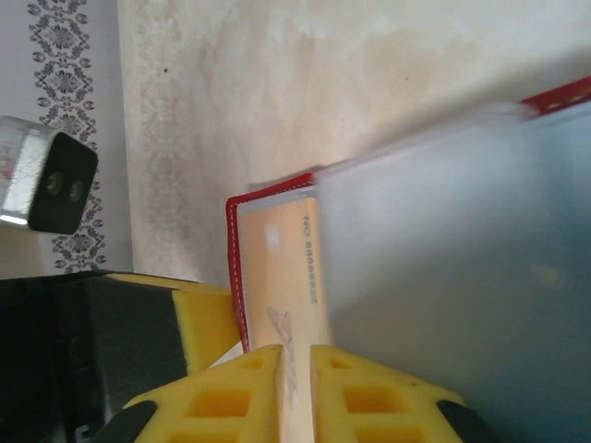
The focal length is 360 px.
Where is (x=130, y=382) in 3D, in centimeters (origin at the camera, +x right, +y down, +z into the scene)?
(-6.1, 5.8, 13.4)

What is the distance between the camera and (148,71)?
340mm

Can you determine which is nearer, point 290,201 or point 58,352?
point 290,201

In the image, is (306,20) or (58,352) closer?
(306,20)

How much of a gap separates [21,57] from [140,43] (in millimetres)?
254

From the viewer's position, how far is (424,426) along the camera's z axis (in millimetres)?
57

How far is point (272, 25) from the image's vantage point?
0.133m

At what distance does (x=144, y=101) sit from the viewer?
36.7 centimetres

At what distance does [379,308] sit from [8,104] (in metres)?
0.602

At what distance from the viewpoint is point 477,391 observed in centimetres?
6.6

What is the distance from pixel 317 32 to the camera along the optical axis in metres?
0.110

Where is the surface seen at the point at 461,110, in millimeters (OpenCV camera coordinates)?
(33, -23, 72)

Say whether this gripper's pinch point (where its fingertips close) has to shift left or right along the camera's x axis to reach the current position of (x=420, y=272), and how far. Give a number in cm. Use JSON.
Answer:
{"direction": "right", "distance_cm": 2.5}

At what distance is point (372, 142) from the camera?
0.094 metres

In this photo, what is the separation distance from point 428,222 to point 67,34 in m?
0.616

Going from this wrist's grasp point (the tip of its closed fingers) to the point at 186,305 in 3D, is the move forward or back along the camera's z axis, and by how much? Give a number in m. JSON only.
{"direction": "forward", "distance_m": 0.042}

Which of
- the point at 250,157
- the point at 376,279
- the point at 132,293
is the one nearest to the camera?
the point at 376,279

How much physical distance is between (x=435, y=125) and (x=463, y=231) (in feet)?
0.081

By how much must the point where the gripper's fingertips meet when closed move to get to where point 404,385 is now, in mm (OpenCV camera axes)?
(20, -5, -24)

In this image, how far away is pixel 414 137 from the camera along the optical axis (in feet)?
0.266

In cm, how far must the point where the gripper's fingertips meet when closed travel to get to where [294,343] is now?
2.4

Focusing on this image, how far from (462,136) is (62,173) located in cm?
15.1

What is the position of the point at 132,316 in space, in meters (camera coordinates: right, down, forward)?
(-0.061, 0.034, 0.135)

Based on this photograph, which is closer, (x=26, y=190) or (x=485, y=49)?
(x=485, y=49)

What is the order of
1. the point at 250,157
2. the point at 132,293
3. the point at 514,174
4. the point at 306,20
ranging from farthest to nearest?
1. the point at 250,157
2. the point at 132,293
3. the point at 306,20
4. the point at 514,174

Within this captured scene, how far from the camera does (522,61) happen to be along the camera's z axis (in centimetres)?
6.2

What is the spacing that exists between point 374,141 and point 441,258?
0.123ft
